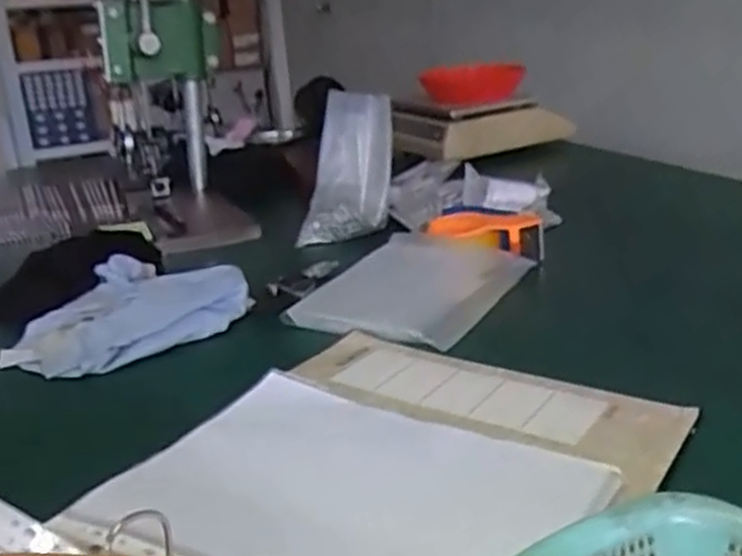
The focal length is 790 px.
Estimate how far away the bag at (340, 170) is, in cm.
117.9
